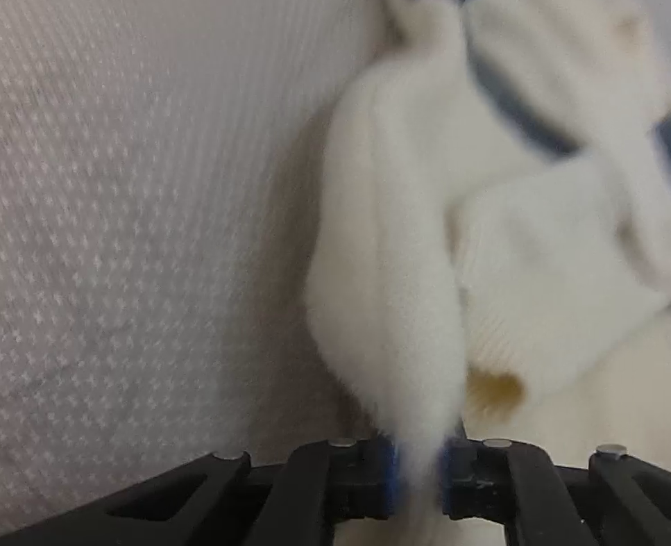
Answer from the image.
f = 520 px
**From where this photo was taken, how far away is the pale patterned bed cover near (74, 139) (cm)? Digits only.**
15.8

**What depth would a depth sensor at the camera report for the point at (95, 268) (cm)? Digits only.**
15.5

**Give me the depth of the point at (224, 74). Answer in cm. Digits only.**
19.8

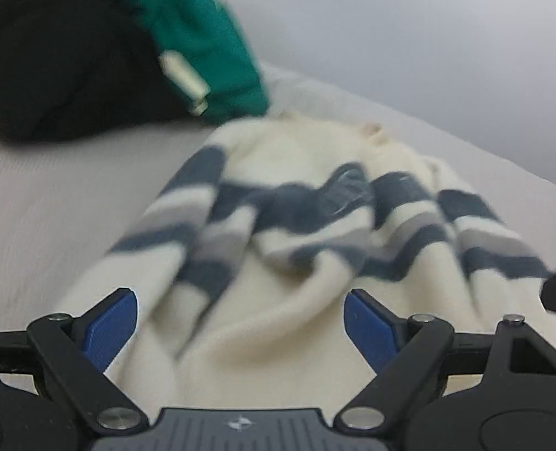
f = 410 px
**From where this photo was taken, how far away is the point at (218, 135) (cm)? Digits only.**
46.8

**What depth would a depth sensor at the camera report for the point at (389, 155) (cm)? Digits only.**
54.0

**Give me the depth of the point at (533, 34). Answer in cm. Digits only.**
135.2

